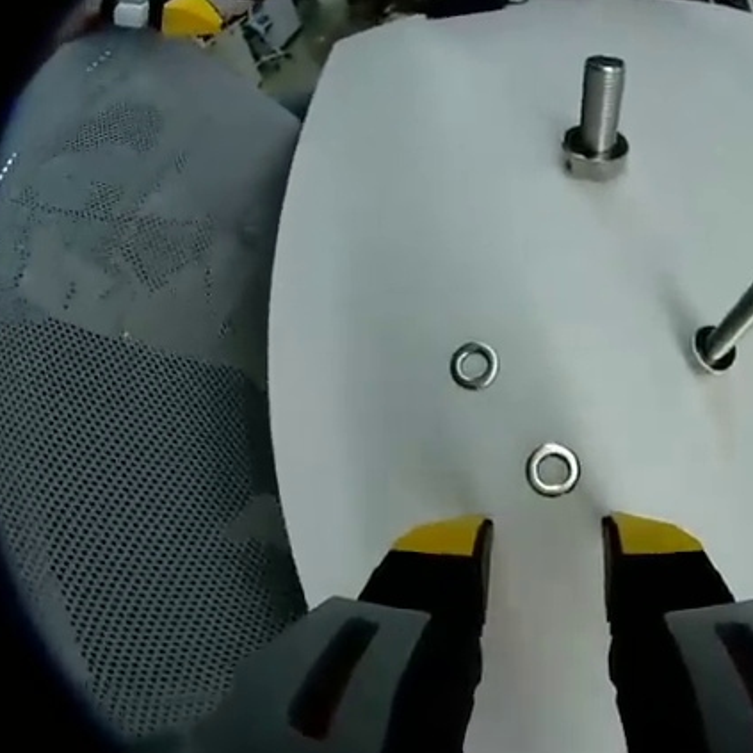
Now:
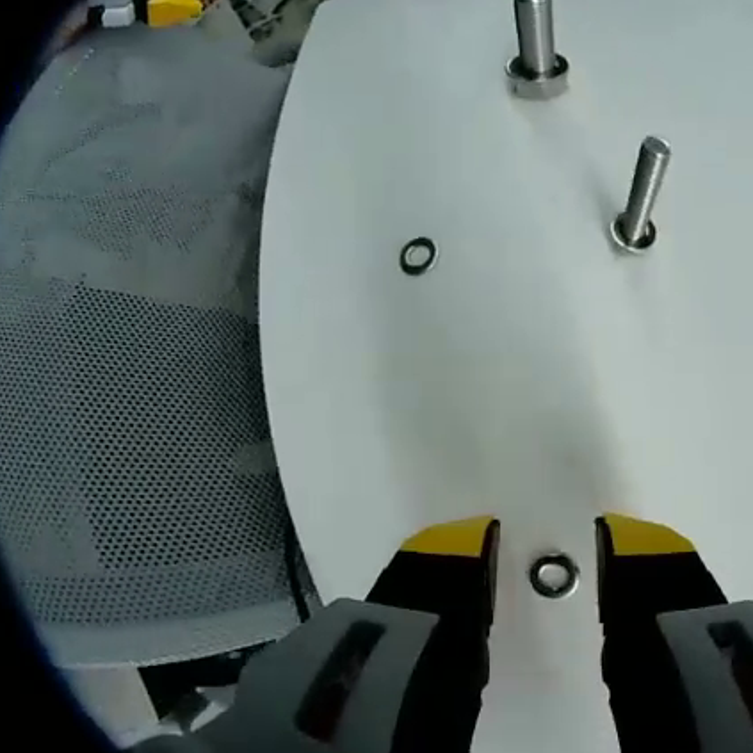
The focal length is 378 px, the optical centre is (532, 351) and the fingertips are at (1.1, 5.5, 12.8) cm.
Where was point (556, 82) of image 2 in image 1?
[616, 164]
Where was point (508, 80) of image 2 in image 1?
[561, 155]
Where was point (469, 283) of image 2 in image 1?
[534, 389]
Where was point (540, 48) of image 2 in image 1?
[604, 124]
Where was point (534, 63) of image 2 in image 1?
[595, 140]
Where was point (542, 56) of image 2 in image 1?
[604, 132]
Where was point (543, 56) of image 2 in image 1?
[606, 133]
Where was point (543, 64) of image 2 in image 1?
[604, 143]
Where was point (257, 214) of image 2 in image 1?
[265, 264]
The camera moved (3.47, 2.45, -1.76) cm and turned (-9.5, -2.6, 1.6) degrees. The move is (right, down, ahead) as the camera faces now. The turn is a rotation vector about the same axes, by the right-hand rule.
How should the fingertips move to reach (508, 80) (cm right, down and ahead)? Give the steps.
Same point in image 1: (561, 155)
Lens distortion: too large to triangulate
Depth by eye: about 19.2 cm
Right of the camera: about -1.5 cm
Down from the camera: about -17.0 cm
From the fingertips = (right, down, depth) - fingertips = (-1.5, -17.0, 19.2) - (1.1, 5.5, 12.8) = (-2.6, -22.5, 6.4) cm
Between the fingers? no
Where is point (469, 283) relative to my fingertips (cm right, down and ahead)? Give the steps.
Same point in image 1: (534, 389)
Lens distortion: small
With the camera's turn undone = (534, 389) rotated by (9.5, 2.6, -1.6) degrees = (551, 326)
Parallax in x = 551 - 469 = 82 px
Pixels from centre = 551 - 532 = 19 px
Depth = (focal length * move right - pixels from centre * move ahead) / parallax = (378 * 3.47 - 19 * (-1.76)) / 82 = (1311.66 - (-33.44)) / 82 = 1345.1 / 82 = 16.4 cm
Right of the camera = (x - centre x) * depth / focal length = (469 - 532) * 16.4 / 378 = -2.7 cm
Down from the camera = (y - centre y) * depth / focal length = (283 - 351) * 16.4 / 378 = -3.0 cm
From the fingertips = (right, down, depth) - fingertips = (-2.7, -3.0, 16.4) - (1.1, 5.5, 12.8) = (-3.8, -8.5, 3.6) cm
Between the fingers? no
